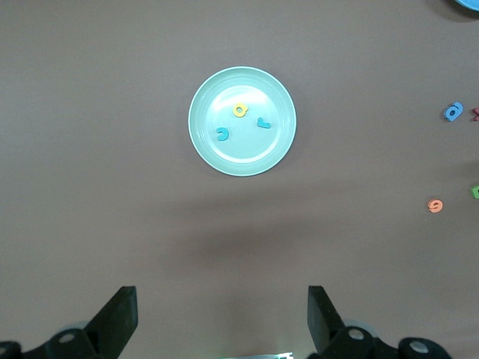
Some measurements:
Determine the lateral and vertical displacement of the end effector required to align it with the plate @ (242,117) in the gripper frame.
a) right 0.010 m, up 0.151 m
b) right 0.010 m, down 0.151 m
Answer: a) right 0.010 m, up 0.151 m
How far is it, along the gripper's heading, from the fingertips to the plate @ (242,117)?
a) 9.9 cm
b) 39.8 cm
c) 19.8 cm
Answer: b) 39.8 cm
